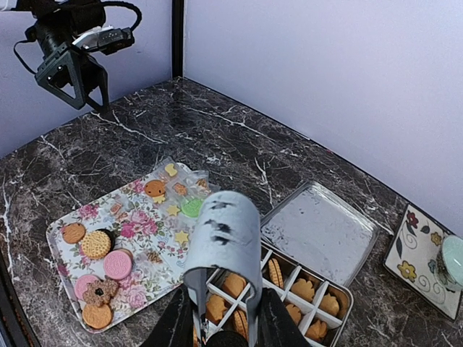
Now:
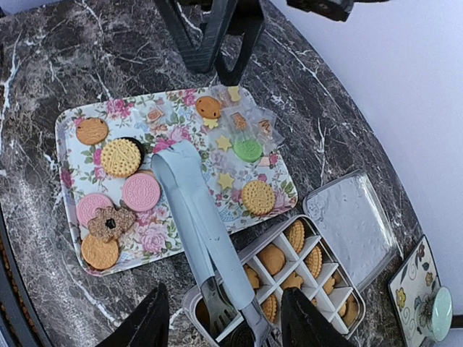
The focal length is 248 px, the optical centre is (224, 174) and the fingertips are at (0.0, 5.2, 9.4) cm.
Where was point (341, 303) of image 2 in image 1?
[318, 299]
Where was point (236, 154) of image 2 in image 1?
[185, 214]
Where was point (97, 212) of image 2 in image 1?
[87, 286]
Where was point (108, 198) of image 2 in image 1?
[95, 276]
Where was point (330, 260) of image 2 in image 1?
[295, 266]
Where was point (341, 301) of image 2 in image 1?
[318, 297]
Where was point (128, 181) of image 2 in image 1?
[105, 259]
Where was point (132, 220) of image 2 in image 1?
[115, 286]
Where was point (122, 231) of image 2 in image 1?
[110, 296]
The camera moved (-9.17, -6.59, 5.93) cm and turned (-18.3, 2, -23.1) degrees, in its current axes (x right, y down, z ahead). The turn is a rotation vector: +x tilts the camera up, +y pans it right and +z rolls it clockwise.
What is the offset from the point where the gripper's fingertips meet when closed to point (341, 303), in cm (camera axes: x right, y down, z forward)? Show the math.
Match in image 1: (318, 299)
Lens distortion: too large to triangulate
Depth by eye ≈ 26.5 cm
Right of the camera ≈ 15.0 cm
Down from the camera ≈ 16.6 cm
Offset = (right, down, depth) − fingertips = (15.0, 16.6, 26.5) − (0.0, 5.2, 9.4) = (15.0, 11.4, 17.1) cm
Between the fingers? no
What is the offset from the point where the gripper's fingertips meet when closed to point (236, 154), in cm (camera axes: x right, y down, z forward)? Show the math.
Match in image 1: (185, 214)
Lens distortion: small
With the camera's turn undone = (185, 214) rotated by (18.3, -2, 23.1) degrees = (179, 116)
Parallax in x = 179 − 236 = -57 px
Pixels from centre = 179 − 224 = -45 px
Depth = (focal length × move right − pixels from centre × move ahead) ÷ parallax = (248 × (-9.17) − (-45) × 5.93) ÷ (-57) = (-2274.16 − (-266.85)) ÷ (-57) = -2007.31 ÷ (-57) = 35.2 cm
Right of the camera = (x − centre x) × depth ÷ focal length = (236 − 224) × 35.2 ÷ 248 = 1.7 cm
Down from the camera = (y − centre y) × depth ÷ focal length = (154 − 174) × 35.2 ÷ 248 = -2.8 cm
Offset = (right, down, depth) − fingertips = (1.7, -2.8, 35.2) − (0.0, 5.2, 9.4) = (1.7, -8.0, 25.8) cm
Between the fingers? no
